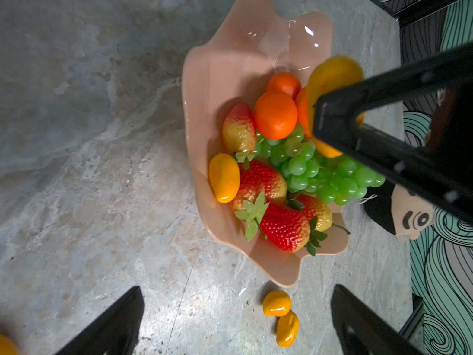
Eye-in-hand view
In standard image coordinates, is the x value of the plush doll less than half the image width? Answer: no
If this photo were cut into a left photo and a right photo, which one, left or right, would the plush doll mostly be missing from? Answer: left
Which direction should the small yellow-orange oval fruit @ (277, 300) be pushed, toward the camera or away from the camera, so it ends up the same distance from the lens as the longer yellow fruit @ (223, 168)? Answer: toward the camera
